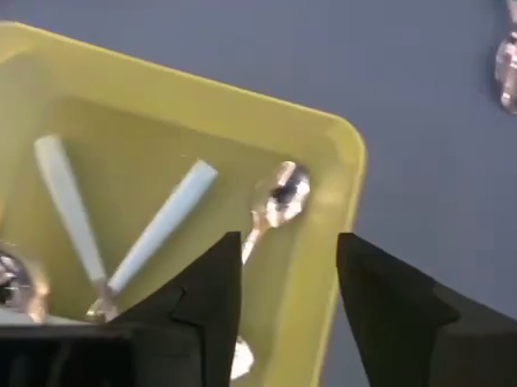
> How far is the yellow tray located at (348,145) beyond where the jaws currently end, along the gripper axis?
8.4 centimetres
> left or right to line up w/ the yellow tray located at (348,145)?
right
